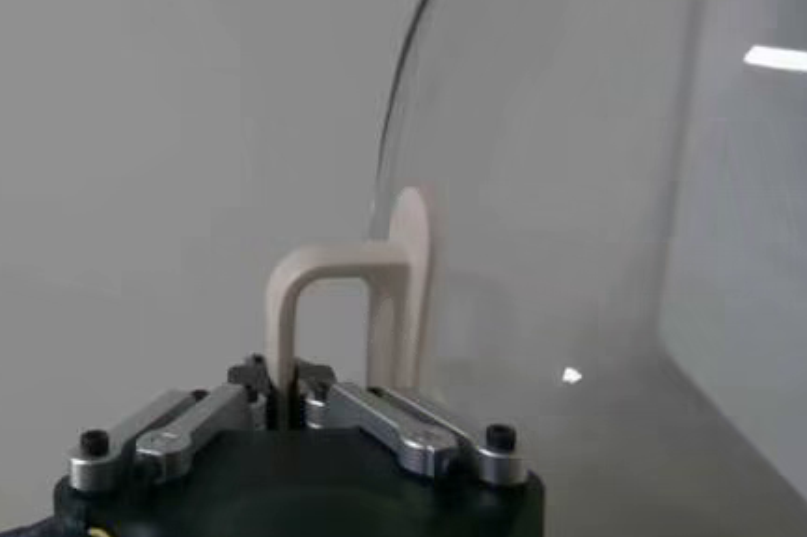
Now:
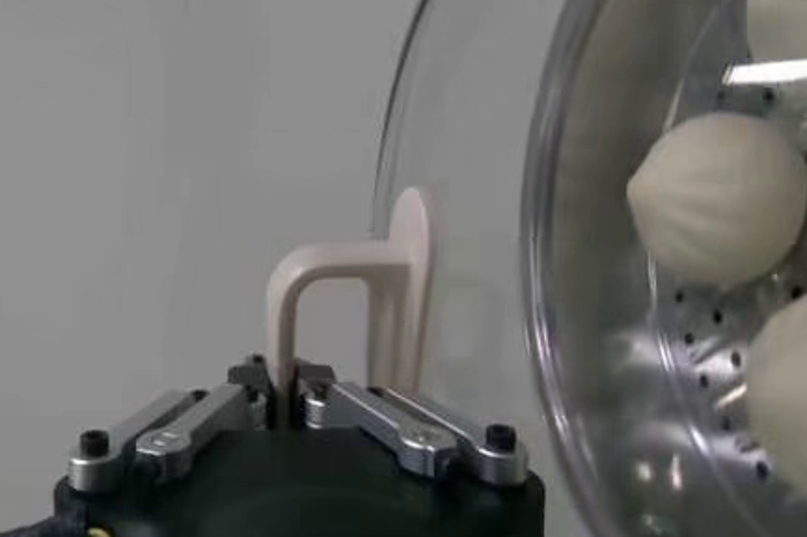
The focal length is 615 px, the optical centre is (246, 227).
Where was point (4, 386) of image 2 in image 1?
[11, 50]
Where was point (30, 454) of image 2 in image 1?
[51, 115]
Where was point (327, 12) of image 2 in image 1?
out of view
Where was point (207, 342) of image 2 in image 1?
out of view
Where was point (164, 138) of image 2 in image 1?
out of view
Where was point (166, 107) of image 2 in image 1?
out of view
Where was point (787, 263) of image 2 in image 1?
out of view
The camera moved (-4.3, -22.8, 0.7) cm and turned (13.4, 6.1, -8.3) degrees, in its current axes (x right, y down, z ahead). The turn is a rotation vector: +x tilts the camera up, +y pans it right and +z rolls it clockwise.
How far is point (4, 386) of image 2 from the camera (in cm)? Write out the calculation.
In image 1: (11, 50)
Lens distortion: small
Corrected for the turn = (11, 50) rotated by (-13.4, -6.1, 8.3) degrees = (-36, 157)
Disparity in y = 157 - 386 = -229 px
Pixels from centre = 157 - 227 = -70 px
Depth = (focal length * move down - pixels from centre * move ahead) / disparity = (615 * (-22.8) - (-70) * 0.7) / (-229) = (-14022 - (-49)) / (-229) = -13973 / (-229) = 61.0 cm
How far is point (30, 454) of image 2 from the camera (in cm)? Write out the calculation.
In image 1: (51, 115)
Lens distortion: small
Corrected for the turn = (51, 115) rotated by (-13.4, -6.1, 8.3) degrees = (-11, 226)
Disparity in y = 226 - 454 = -228 px
Pixels from centre = 226 - 227 = -1 px
Depth = (focal length * move down - pixels from centre * move ahead) / disparity = (615 * (-22.8) - (-1) * 0.7) / (-228) = (-14022 - (-0.7)) / (-228) = -14021.3 / (-228) = 61.5 cm
